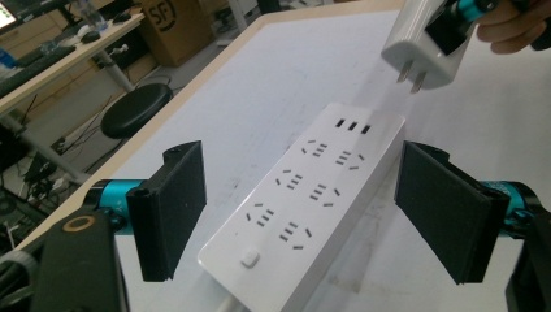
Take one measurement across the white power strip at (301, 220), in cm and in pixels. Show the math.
Real span ~ 21.1 cm
Edge pixels: (235, 297), (393, 115)
Span in the image = sqrt((393 - 235)**2 + (297 - 115)**2) = 241 px
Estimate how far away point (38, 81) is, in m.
1.101
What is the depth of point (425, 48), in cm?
17.0
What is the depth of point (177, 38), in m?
2.391
